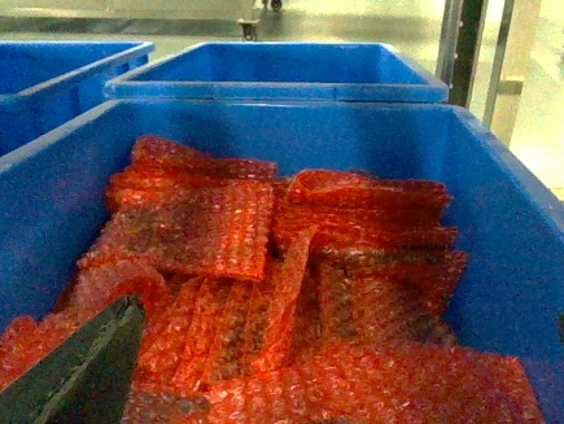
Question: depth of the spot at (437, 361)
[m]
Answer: 0.266 m from the camera.

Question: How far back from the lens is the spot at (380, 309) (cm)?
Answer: I'd estimate 37.0 cm.

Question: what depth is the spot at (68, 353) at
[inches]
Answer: The spot at (68, 353) sits about 3.2 in away.

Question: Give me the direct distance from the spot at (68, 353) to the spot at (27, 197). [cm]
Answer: About 30.8 cm, straight-line.

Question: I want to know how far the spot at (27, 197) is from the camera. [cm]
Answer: About 35.6 cm.

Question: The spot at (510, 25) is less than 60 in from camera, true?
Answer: Yes.

